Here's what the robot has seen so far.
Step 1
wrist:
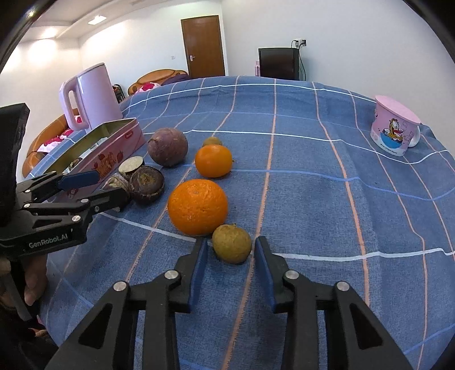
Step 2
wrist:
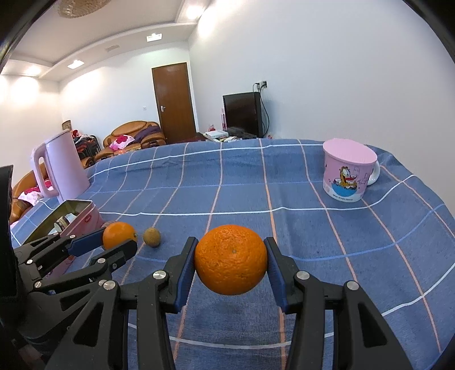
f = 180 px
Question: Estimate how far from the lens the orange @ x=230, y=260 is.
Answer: 9.0 centimeters

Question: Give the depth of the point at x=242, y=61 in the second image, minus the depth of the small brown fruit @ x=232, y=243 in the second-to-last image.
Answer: 141.0 centimeters

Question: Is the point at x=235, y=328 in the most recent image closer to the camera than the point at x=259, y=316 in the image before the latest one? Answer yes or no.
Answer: no

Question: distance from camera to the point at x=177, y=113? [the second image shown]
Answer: 382.9 centimeters

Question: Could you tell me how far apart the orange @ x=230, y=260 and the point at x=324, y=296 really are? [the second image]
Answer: 5.2 centimeters

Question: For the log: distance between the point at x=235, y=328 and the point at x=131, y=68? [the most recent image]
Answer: 472.3 centimeters

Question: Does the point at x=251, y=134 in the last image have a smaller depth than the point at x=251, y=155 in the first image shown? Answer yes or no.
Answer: no

